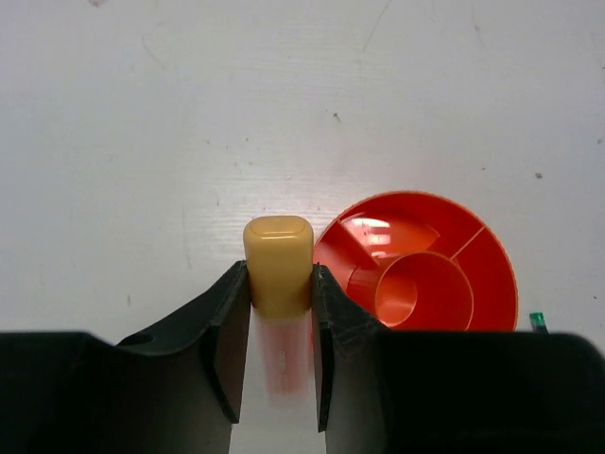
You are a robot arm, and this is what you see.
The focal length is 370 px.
Relative to the camera, pixel 255,258 sits at a depth of 0.13 m.
Relative to the camera, pixel 168,54 sits at a depth of 0.36 m.
Relative to the camera, pixel 178,251 sits at a depth of 0.34 m.
Relative to the camera, pixel 513,289 sits at a depth of 0.25 m.
Relative to the camera, pixel 326,50 sits at a depth of 0.37 m.
Relative to the camera, pixel 316,94 sits at a depth of 0.36 m.
